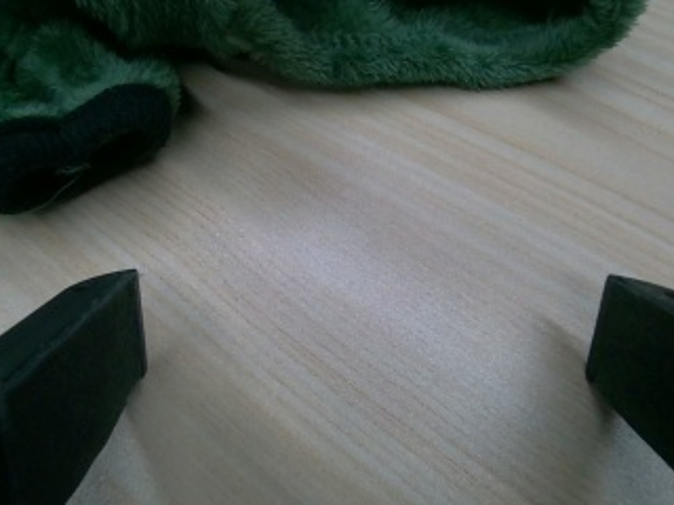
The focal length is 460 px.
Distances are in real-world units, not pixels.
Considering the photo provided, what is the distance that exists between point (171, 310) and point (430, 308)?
5.9cm

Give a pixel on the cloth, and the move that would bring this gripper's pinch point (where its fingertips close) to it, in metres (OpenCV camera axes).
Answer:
(346, 38), offset (-0.002, -0.067, 0.016)

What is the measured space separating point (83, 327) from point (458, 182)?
0.093 metres

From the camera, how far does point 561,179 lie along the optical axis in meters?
0.122

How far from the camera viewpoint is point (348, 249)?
0.111 meters

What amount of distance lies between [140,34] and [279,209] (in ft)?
0.175

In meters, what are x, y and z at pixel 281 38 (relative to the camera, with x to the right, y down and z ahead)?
(-0.015, -0.056, 0.119)

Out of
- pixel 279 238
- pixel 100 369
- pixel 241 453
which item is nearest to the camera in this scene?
pixel 100 369

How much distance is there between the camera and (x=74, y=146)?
0.099 m

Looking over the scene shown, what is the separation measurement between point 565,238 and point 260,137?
0.083 m

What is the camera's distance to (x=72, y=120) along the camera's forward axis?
9.9 centimetres

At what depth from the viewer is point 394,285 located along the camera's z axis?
10.7cm

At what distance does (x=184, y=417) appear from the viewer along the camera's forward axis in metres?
0.092

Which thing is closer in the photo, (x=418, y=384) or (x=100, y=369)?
(x=100, y=369)

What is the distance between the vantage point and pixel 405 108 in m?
0.132

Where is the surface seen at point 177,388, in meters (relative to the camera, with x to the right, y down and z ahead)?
(-0.033, 0.028, 0.094)

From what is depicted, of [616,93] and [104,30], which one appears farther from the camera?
[616,93]

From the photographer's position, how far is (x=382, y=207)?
0.117 m
